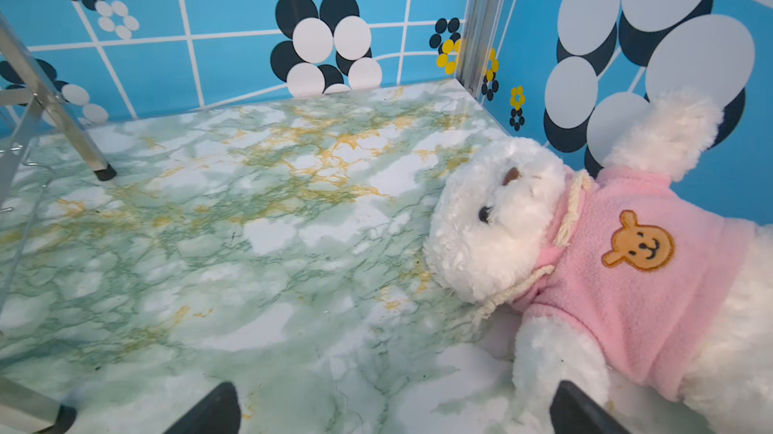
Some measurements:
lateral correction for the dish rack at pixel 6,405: Left
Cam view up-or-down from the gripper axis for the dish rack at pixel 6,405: Down
